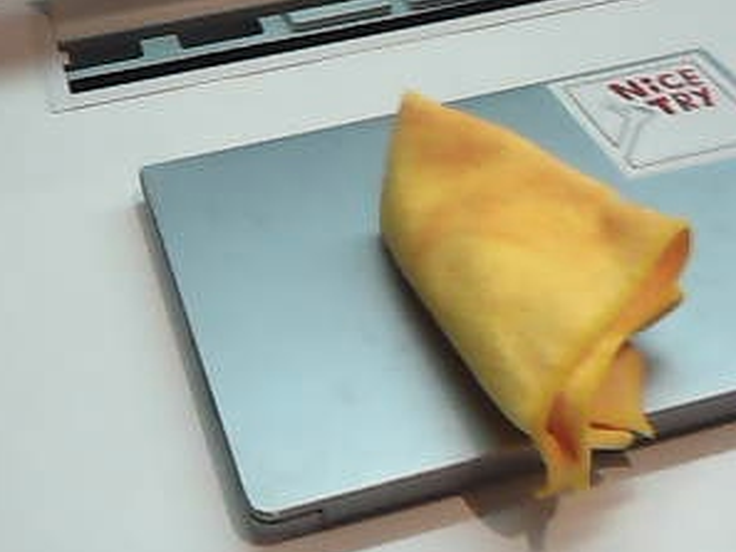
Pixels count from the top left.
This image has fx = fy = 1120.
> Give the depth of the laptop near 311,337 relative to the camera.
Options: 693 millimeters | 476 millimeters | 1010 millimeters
476 millimeters
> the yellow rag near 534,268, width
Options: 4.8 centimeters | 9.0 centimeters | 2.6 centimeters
9.0 centimeters
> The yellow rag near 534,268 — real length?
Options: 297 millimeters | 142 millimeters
142 millimeters
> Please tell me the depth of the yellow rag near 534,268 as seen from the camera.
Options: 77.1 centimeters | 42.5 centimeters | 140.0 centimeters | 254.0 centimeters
42.5 centimeters
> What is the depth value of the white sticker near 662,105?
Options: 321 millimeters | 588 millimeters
588 millimeters
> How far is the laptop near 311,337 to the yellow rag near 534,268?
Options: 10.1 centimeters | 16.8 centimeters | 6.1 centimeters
10.1 centimeters
